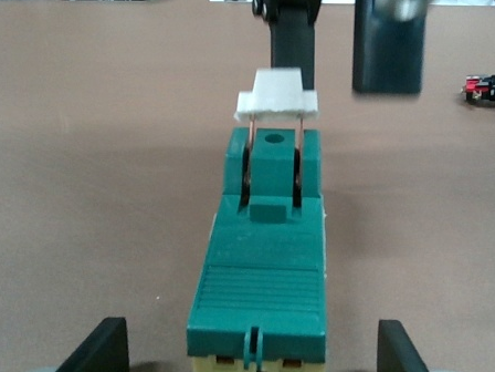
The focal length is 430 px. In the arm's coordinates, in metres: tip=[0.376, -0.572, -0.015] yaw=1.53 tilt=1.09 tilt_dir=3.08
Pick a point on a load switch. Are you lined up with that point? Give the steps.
Load switch: at (260, 266)
Going straight down, the gripper lands at: (252, 344)
Offset right in the picture ≈ 0.003 m
Offset up in the picture ≈ 0.003 m
Picture right, in the arm's axes = (cos(yaw), sin(yaw)) = (cos(1.53), sin(1.53)) = (0.041, 0.999)
Picture up, in the arm's axes = (-sin(yaw), cos(yaw)) = (-0.999, 0.041)
Move = offset right × picture right + offset up × picture up = 0.003 × (0.041, 0.999) + 0.003 × (-0.999, 0.041) = (-0.003, 0.003) m
Target = tip + move = (0.376, -0.572) + (-0.003, 0.003) = (0.373, -0.569) m
Length of the move = √((-0.003)² + 0.003²) = 0.004 m
Lined up (within 0.02 m)? 0.004 < 0.02, so yes
